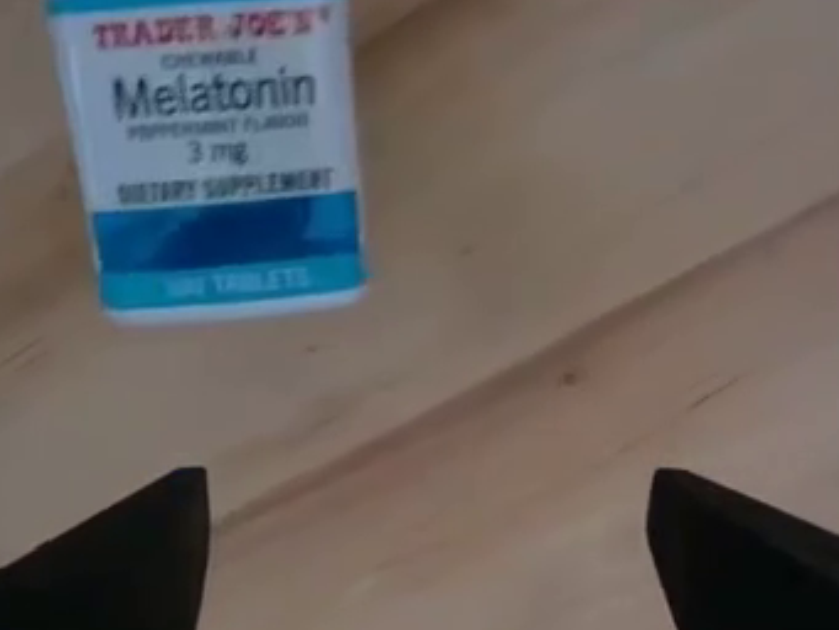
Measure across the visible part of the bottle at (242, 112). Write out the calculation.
Real size ≈ 4.6 cm
Edges: (70, 125), (352, 105)
Size in pixels = √((352 - 70)² + (125 - 105)²) = 283 px
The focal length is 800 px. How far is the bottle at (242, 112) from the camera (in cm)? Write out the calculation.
Depth = focal length × real size / size in pixels = 800 × 4.6 / 283 = 13.0 cm
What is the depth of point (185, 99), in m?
0.126
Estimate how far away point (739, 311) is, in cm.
18.5
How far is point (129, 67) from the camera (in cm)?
12.4
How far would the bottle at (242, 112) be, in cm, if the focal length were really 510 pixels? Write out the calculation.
Depth = focal length × real size / size in pixels = 510 × 4.6 / 283 = 8.3 cm
